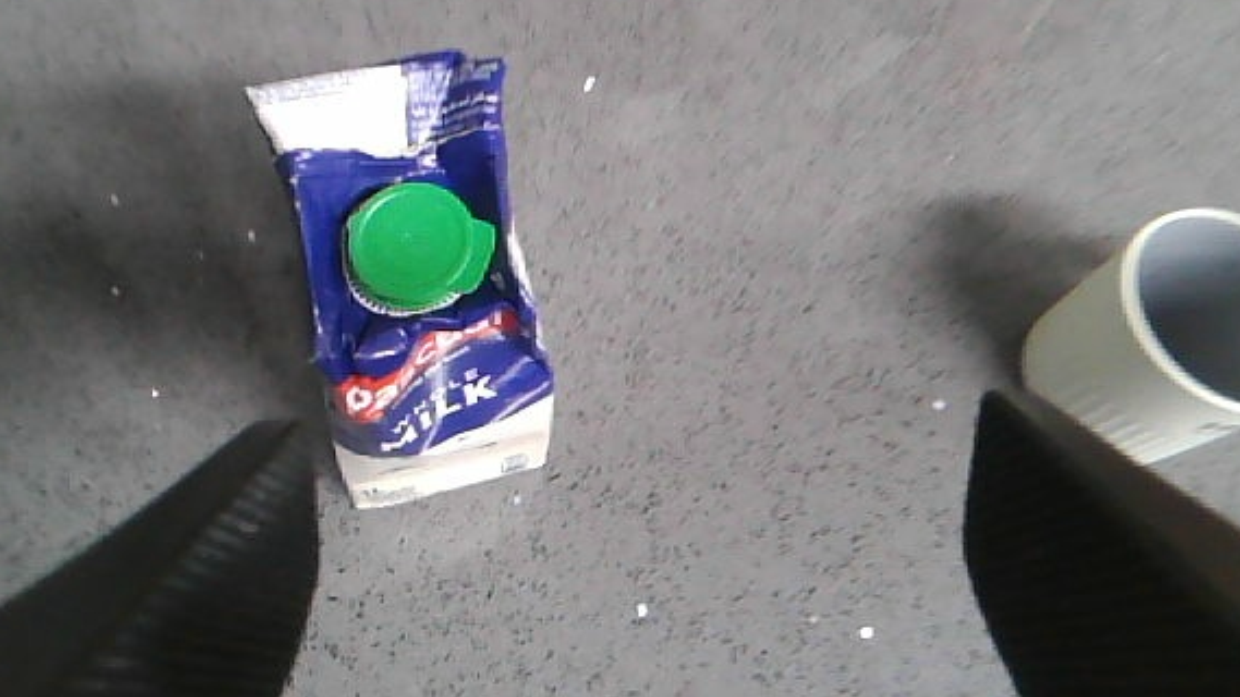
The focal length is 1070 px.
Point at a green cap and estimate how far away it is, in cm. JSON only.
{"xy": [419, 251], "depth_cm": 26.5}
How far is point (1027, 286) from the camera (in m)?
0.51
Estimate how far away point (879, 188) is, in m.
0.52
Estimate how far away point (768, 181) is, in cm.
51.3
